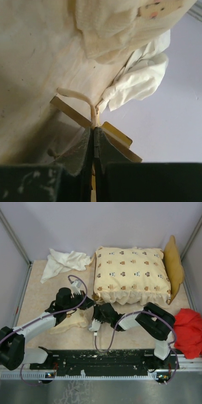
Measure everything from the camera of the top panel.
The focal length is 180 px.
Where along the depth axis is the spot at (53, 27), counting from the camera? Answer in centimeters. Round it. 11cm
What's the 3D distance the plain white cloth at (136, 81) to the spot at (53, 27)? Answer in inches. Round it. 16in
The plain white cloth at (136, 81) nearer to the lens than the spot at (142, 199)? nope
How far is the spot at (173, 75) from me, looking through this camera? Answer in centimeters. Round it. 62cm
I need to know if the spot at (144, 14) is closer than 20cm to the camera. yep
